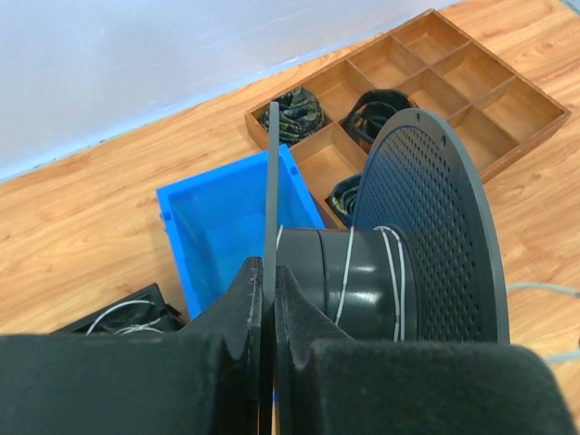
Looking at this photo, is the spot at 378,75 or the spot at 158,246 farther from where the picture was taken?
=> the spot at 378,75
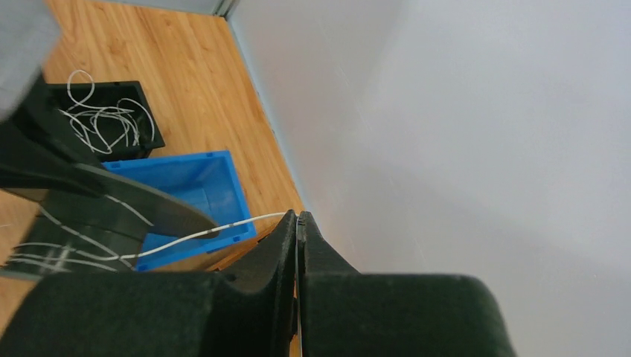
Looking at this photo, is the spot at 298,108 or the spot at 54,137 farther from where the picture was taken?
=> the spot at 298,108
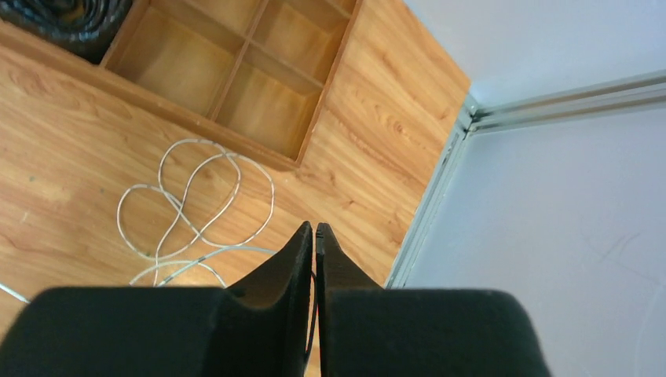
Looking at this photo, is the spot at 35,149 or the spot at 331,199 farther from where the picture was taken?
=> the spot at 331,199
